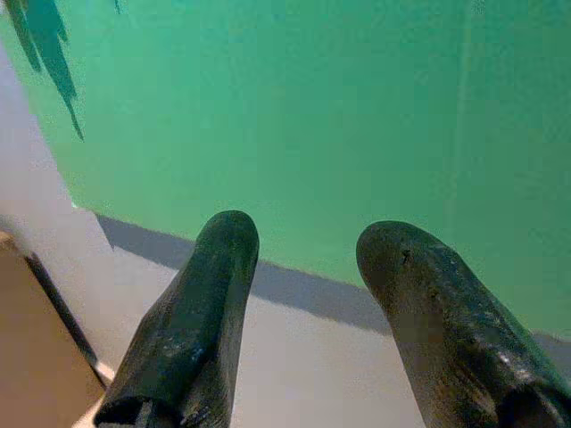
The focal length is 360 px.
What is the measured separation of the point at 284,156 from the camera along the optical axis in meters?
0.201

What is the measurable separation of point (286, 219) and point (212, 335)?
0.543 feet

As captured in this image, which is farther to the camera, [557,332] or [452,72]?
[557,332]

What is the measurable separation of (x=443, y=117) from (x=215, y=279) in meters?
0.121

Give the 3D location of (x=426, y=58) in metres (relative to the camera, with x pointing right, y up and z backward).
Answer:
(0.055, 0.059, -0.139)

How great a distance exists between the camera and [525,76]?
0.124 m

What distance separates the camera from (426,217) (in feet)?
0.553

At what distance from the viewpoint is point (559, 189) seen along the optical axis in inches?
5.25

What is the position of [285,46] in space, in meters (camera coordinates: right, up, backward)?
(-0.001, 0.078, -0.171)

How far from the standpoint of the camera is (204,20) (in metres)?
0.190

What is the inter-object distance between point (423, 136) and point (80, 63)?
10.35 inches

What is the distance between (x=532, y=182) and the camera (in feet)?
0.451

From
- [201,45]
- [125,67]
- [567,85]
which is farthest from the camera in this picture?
[125,67]

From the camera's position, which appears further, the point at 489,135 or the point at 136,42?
the point at 136,42

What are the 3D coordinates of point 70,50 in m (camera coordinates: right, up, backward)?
(-0.167, 0.123, -0.274)

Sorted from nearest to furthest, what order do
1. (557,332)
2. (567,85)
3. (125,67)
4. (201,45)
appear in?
(567,85) < (557,332) < (201,45) < (125,67)

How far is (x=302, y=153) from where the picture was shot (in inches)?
7.59

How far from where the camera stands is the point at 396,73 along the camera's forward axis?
148 mm

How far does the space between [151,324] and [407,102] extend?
0.436 feet

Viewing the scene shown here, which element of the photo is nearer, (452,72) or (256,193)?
(452,72)

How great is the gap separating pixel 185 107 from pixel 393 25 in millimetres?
140

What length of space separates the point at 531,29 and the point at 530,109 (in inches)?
1.03

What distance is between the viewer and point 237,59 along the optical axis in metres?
0.189
